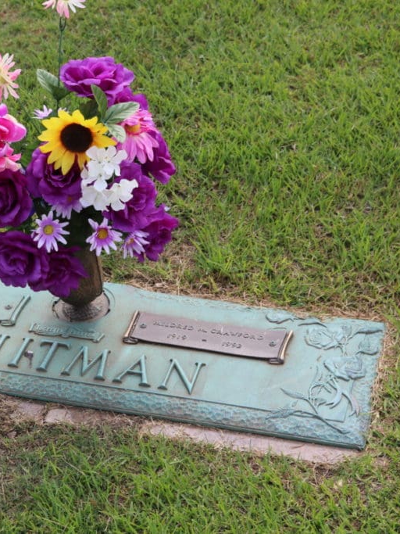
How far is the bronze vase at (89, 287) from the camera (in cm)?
335.0
